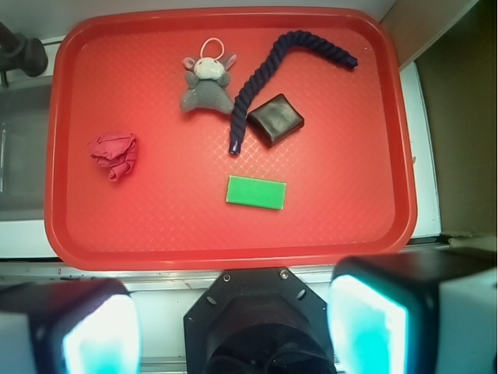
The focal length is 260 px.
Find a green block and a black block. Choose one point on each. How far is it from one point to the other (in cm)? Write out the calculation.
Green block: at (255, 193), depth ≈ 30.5 cm
Black block: at (275, 119), depth ≈ 30.5 cm
Gap across the image ≈ 9.1 cm
Depth gap = 30.5 − 30.5 = 0.0 cm
Total distance = √(gap across the image² + depth gap²) = √(9.1² + 0.0²) = 9.1 cm
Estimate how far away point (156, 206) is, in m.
0.308
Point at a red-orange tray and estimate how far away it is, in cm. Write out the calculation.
Location: (342, 209)
Opposite edges: (48, 146), (407, 131)
Apparent size = √((407 − 48)² + (146 − 131)²) = 359 px
Real size ≈ 44.8 cm
Depth = focal length × real size / apparent size = 260 × 44.8 / 359 = 32.4 cm
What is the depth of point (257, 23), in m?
0.336
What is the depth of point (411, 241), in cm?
33.8
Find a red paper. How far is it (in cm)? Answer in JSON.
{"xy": [115, 153], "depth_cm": 27.5}
